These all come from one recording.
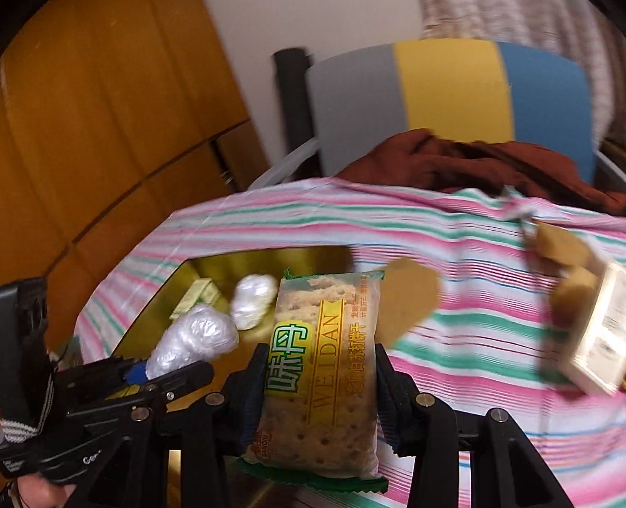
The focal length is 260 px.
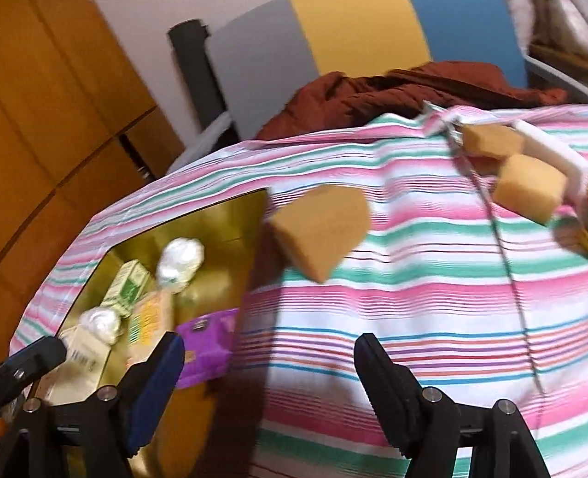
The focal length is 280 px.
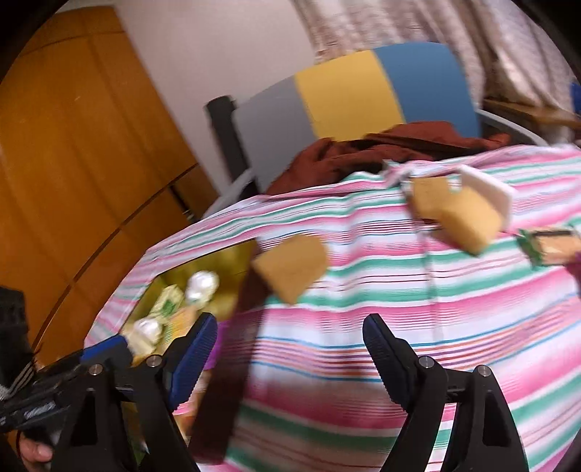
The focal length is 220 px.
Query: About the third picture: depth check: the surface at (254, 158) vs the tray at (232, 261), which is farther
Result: The surface at (254, 158)
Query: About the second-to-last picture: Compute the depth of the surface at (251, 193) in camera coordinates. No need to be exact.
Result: 11 in
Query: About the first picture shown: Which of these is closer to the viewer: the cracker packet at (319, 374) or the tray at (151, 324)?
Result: The cracker packet
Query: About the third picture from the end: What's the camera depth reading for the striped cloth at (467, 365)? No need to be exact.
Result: 7 in
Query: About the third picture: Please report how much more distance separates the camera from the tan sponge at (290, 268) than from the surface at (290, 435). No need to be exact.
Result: 4 in
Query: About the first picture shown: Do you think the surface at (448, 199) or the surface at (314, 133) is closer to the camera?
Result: The surface at (448, 199)
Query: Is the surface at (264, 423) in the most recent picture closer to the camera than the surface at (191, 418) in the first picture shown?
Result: No
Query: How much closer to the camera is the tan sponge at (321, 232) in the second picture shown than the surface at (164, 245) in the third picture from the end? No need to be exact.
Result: 15 in
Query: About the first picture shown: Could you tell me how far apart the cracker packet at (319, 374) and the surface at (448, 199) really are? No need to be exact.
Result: 13 in
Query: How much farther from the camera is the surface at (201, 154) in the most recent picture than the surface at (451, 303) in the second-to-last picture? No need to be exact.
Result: 47 in
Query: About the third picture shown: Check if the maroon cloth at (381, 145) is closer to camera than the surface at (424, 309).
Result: No
